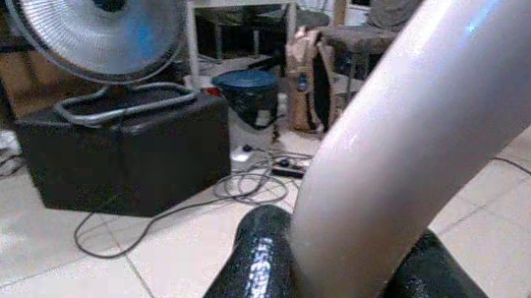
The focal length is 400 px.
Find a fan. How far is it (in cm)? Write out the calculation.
Location: (107, 22)
Endpoints: (35, 46), (184, 29)
Apparent size = √((184 − 35)² + (46 − 29)²) = 150 px
True size ≈ 37.5 cm
Depth = focal length × true size ÷ apparent size = 400 × 37.5 ÷ 150 = 100.0 cm
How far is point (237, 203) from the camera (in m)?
1.229
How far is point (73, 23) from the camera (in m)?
0.970
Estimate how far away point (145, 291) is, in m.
0.927
